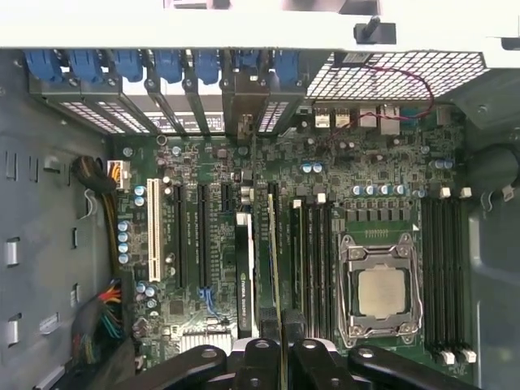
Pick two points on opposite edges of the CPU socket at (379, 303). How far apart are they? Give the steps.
True size ~ 8.3 cm
Edge pixels: (378, 245), (381, 336)
Size in the image = sqrt((381 - 378)**2 + (336 - 245)**2) = 91 px
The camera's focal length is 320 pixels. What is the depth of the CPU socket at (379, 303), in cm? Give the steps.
Depth = focal length * true size / size in the image = 320 * 8.3 / 91 = 29.2 cm
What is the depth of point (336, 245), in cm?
29.2
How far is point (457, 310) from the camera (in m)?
0.298
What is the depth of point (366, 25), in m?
0.141
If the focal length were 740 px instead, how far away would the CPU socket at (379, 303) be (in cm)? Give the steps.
Depth = focal length * true size / size in the image = 740 * 8.3 / 91 = 67.5 cm
